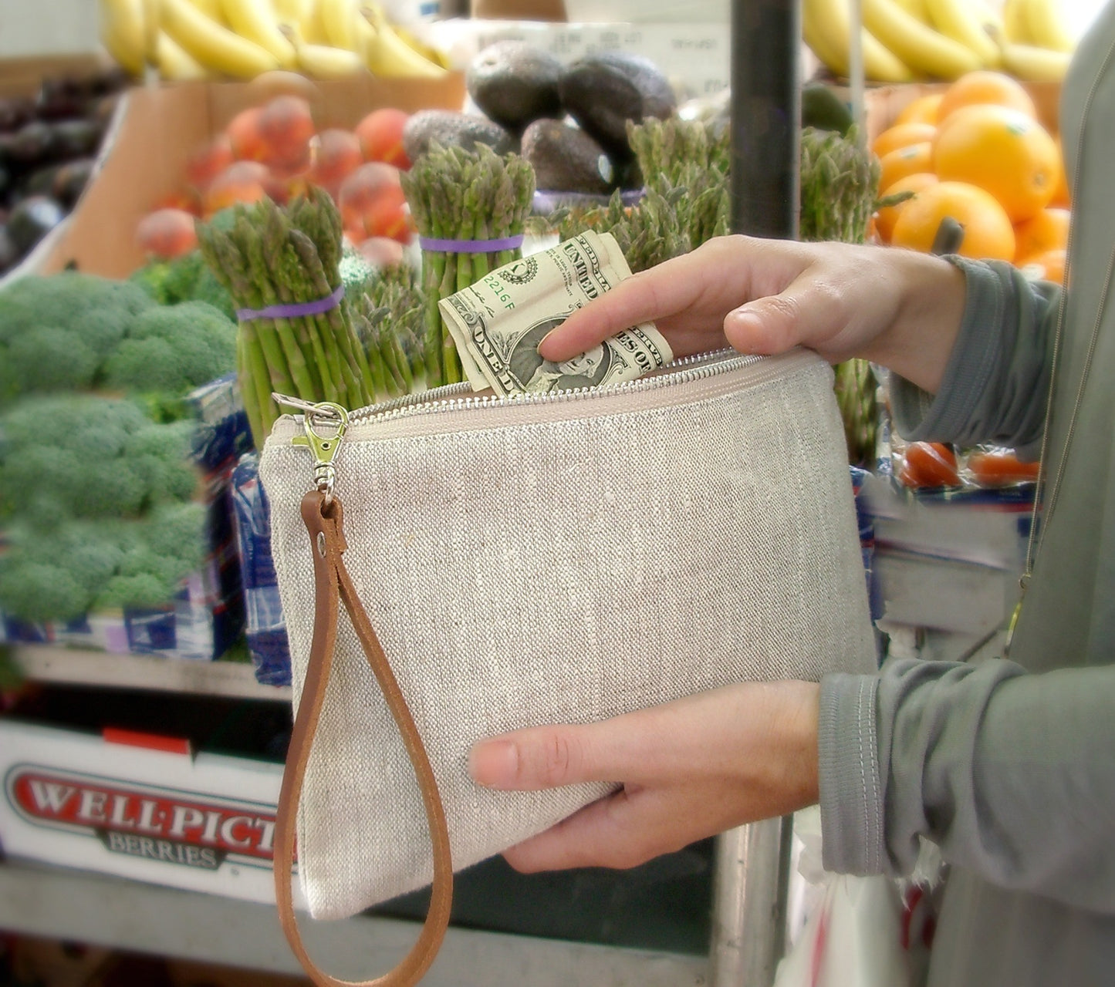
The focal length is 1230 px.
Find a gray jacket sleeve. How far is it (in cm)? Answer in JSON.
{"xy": [990, 365], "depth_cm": 59.5}
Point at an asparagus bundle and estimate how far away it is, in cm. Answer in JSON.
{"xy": [843, 220], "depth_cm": 73.8}
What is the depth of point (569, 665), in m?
0.503
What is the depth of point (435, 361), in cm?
68.9
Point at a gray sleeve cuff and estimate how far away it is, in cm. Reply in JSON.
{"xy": [851, 776], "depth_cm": 46.2}
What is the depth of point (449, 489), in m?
0.490
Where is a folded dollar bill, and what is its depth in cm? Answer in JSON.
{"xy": [541, 308], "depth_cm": 53.5}
